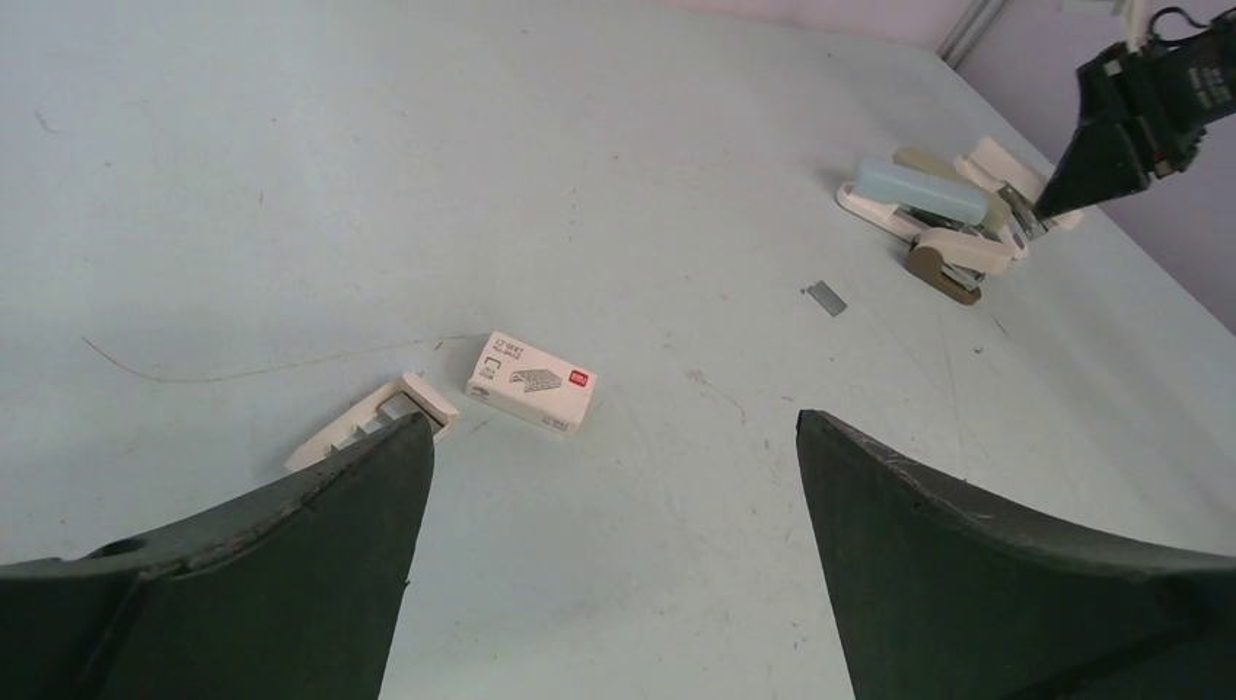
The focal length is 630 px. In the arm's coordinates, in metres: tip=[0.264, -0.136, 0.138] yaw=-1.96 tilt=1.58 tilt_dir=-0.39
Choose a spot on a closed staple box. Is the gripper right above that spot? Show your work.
Closed staple box: pixel (532, 382)
Where the gripper would land: (515, 603)
Gap right in the image: about -0.006 m (measured in the arm's xy plane; from this camera angle, the point appears right of the landing spot)
Gap up in the image: about 0.091 m
Image right, in the arm's axes = (cos(yaw), sin(yaw)) = (cos(-1.96), sin(-1.96)) = (-0.379, -0.925)
Image up, in the arm's axes = (-sin(yaw), cos(yaw)) = (0.925, -0.379)
Move = gap right * image right + gap up * image up = -0.006 * (-0.379, -0.925) + 0.091 * (0.925, -0.379) = (0.086, -0.029) m
New position = tip + move = (0.264, -0.136) + (0.086, -0.029) = (0.350, -0.165) m
Length of the move = sqrt(0.086^2 + (-0.029)^2) = 0.091 m
Lined up (within 0.02 m)? 0.091 >= 0.02, so no
